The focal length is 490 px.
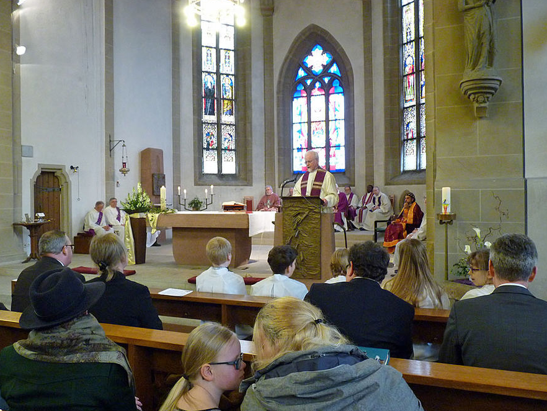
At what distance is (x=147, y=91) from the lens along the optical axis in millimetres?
12871

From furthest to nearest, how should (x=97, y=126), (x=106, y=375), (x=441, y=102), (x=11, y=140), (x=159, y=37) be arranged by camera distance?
1. (x=159, y=37)
2. (x=97, y=126)
3. (x=11, y=140)
4. (x=441, y=102)
5. (x=106, y=375)

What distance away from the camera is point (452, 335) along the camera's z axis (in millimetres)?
2129

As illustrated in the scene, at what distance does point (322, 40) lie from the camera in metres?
14.9

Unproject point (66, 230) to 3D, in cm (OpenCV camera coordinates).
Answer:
(-451, 53, 1060)

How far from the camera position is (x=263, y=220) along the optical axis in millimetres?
7852

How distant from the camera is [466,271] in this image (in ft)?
18.5

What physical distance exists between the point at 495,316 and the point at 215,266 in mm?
2393

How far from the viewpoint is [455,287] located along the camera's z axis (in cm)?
558

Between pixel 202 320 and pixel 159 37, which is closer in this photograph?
pixel 202 320

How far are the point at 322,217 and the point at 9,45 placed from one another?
692 cm

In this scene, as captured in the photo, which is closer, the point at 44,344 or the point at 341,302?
the point at 44,344

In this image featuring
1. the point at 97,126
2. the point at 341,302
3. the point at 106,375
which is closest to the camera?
the point at 106,375

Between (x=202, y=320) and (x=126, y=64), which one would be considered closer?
(x=202, y=320)

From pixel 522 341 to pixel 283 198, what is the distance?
14.6 feet

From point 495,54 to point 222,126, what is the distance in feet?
34.2

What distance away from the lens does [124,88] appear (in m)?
12.1

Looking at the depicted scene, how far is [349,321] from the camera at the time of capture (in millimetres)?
2295

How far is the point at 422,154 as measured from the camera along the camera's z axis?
12.9 m

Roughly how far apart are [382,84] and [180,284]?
30.1ft

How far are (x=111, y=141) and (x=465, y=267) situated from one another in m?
8.75

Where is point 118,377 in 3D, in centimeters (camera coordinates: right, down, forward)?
(-55, 61, 174)

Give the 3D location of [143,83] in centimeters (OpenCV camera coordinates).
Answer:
(-341, -320, 1274)
